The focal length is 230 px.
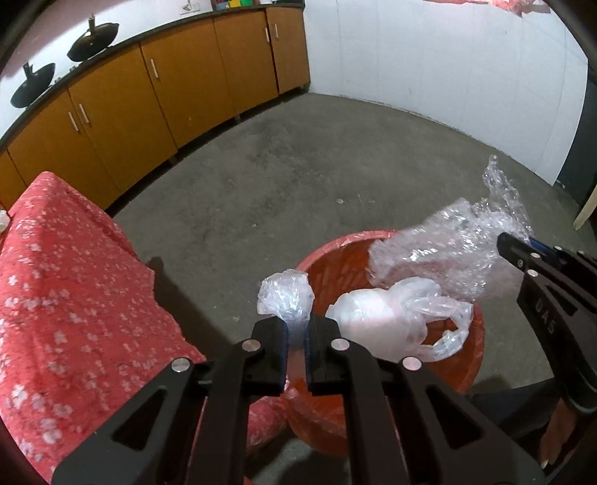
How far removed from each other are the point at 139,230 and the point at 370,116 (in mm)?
1336

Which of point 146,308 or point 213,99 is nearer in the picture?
point 146,308

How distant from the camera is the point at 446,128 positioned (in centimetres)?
105.9

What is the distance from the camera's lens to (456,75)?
792mm

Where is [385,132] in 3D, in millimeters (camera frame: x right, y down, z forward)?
(448, -563, 1022)

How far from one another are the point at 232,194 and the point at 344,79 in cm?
121.6

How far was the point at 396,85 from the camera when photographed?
1103 mm

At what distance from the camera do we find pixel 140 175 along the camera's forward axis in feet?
3.003

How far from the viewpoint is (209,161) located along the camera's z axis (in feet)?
3.312

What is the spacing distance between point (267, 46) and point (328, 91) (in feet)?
2.001

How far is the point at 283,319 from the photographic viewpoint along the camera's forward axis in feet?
0.327

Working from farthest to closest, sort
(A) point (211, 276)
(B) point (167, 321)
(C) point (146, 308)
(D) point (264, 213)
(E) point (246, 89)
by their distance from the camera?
(E) point (246, 89) → (D) point (264, 213) → (A) point (211, 276) → (B) point (167, 321) → (C) point (146, 308)

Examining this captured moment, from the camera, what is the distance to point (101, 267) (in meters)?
0.232

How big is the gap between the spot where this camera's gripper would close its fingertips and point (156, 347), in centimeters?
21.2

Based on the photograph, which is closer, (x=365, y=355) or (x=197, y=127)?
(x=365, y=355)

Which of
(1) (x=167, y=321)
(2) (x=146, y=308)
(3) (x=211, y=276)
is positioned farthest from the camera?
(3) (x=211, y=276)

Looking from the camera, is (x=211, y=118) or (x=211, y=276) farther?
(x=211, y=118)

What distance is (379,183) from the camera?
0.783 meters

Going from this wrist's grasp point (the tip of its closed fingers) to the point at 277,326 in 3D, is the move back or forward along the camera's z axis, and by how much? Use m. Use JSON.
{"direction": "back", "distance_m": 0.038}

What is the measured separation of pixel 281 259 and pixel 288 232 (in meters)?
0.095

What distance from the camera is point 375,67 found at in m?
1.089

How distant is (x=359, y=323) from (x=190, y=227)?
2.524ft

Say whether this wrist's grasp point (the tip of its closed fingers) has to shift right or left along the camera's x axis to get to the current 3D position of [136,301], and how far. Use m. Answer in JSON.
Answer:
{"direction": "left", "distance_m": 0.244}

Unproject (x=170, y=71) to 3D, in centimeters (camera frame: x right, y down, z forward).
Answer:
(-60.1, -81.0, 73.0)

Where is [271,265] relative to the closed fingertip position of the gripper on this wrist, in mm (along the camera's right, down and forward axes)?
(-71, 29, 496)

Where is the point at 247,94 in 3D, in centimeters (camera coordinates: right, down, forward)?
(-30.0, -89.1, 115.5)

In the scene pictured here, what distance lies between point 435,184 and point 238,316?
830mm
